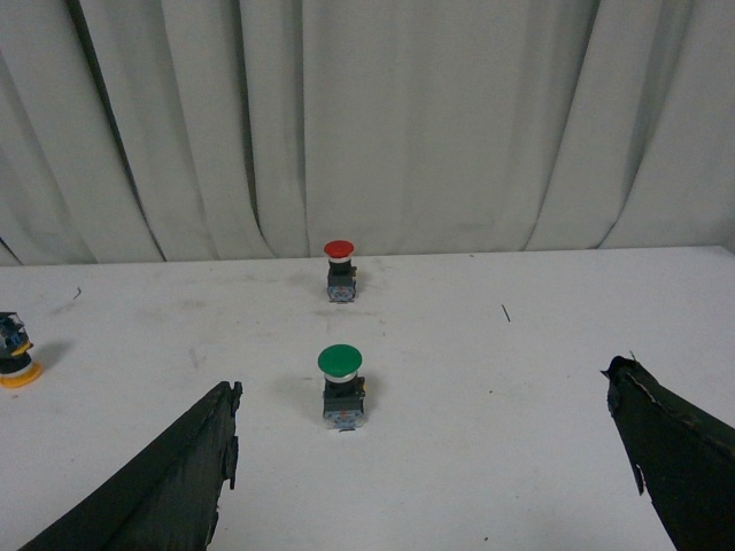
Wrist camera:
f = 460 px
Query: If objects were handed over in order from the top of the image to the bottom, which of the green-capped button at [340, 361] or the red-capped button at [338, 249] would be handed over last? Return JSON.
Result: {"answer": "the green-capped button"}
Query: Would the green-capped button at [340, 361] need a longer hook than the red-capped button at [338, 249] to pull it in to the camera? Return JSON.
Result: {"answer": "no"}
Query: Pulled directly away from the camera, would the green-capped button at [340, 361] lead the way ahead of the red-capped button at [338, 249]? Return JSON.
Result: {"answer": "no"}
